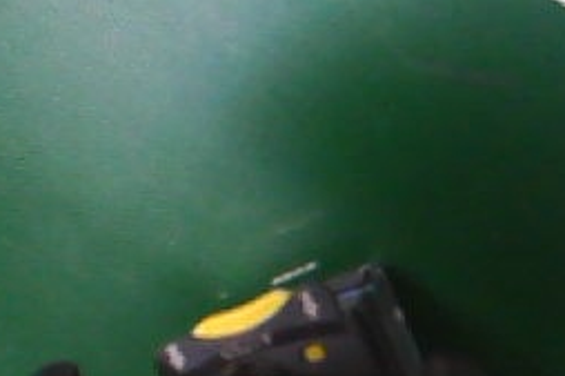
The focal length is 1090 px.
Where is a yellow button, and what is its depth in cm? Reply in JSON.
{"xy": [252, 312], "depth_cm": 13.4}
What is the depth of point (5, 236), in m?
0.174
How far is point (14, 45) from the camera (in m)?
0.171
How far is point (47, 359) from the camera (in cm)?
17.4
